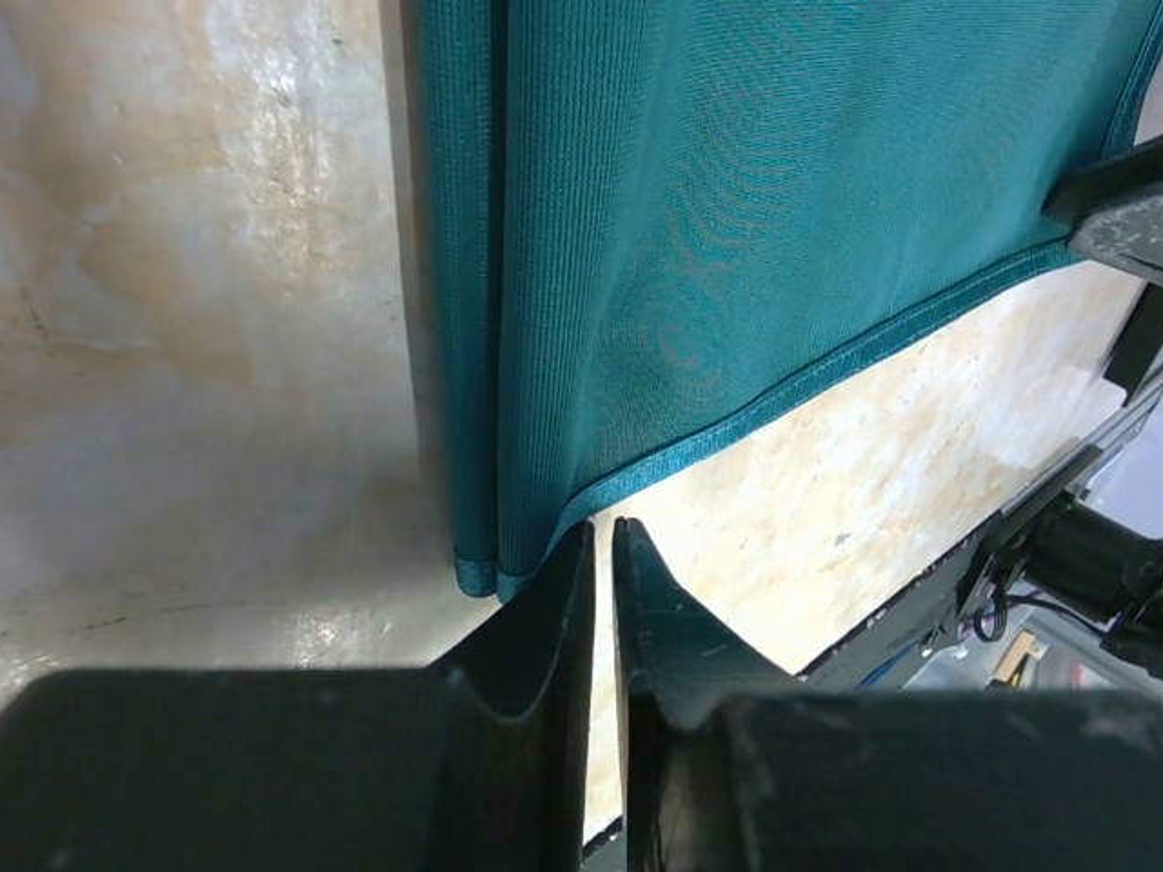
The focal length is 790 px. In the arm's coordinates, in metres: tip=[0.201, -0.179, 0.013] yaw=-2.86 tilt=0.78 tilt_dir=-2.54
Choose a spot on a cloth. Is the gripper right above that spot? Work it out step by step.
Cloth: pixel (742, 180)
Spot straight below the gripper: (592, 529)
Offset right in the picture ≈ 0.031 m
Offset up in the picture ≈ 0.061 m
Picture right, in the arm's axes = (cos(yaw), sin(yaw)) = (cos(-2.86), sin(-2.86)) = (-0.961, -0.278)
Picture up, in the arm's axes = (-sin(yaw), cos(yaw)) = (0.278, -0.961)
Move = offset right × picture right + offset up × picture up = 0.031 × (-0.961, -0.278) + 0.061 × (0.278, -0.961) = (-0.013, -0.067) m
New position = tip + move = (0.201, -0.179) + (-0.013, -0.067) = (0.188, -0.246) m
Length of the move = √((-0.013)² + (-0.067)²) = 0.068 m
Lined up (within 0.02 m)? 0.068 ≥ 0.02, so no
